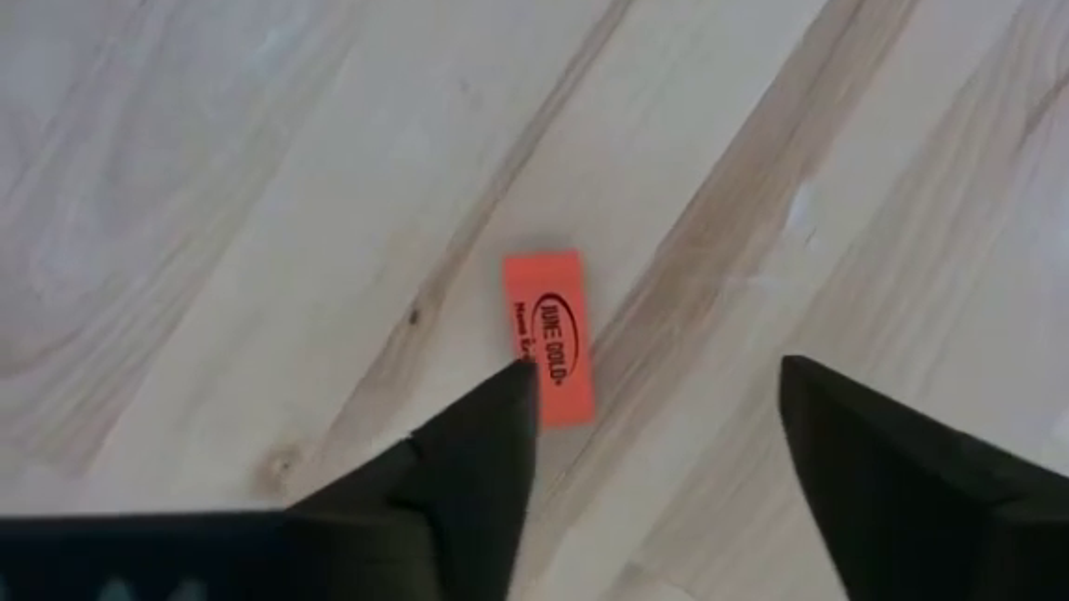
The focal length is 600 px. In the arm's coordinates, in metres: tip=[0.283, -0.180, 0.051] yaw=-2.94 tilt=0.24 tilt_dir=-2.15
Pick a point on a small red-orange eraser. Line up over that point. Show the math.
Small red-orange eraser: at (543, 276)
Spot straight below the gripper: (600, 303)
Error right in the image ~ -0.016 m
Error up in the image ~ 0.009 m
Image right, in the arm's axes = (cos(yaw), sin(yaw)) = (cos(-2.94), sin(-2.94)) = (-0.980, -0.200)
Image up, in the arm's axes = (-sin(yaw), cos(yaw)) = (0.200, -0.980)
Move = error right * image right + error up * image up = -0.016 * (-0.980, -0.200) + 0.009 * (0.200, -0.980) = (0.017, -0.006) m
Goal = tip + move = (0.283, -0.180) + (0.017, -0.006) = (0.300, -0.186) m
Distance to move = sqrt(0.017**2 + (-0.006)**2) = 0.018 m
Lined up already (within 0.02 m)? 0.018 < 0.02, so yes
